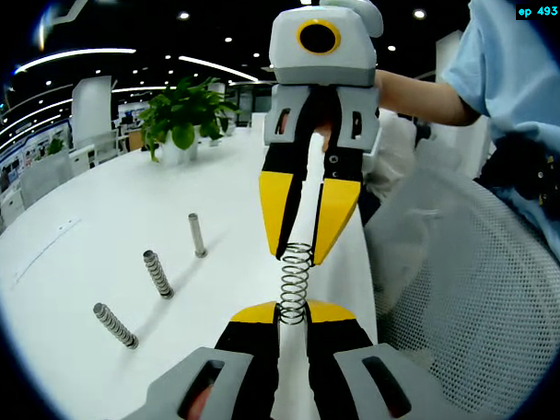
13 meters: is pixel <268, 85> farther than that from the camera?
No
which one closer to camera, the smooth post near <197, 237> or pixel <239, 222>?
smooth post near <197, 237>
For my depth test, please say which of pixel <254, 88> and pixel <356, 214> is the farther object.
pixel <254, 88>
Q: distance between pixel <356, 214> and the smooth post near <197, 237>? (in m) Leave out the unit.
0.281
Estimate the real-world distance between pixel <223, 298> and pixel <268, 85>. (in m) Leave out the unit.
6.242
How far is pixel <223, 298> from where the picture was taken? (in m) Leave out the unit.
0.184
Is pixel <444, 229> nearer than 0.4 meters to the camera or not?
Yes
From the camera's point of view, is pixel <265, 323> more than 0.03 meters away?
Yes
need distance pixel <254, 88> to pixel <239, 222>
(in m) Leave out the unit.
6.079
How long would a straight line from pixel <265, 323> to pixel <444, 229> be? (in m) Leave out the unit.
0.235
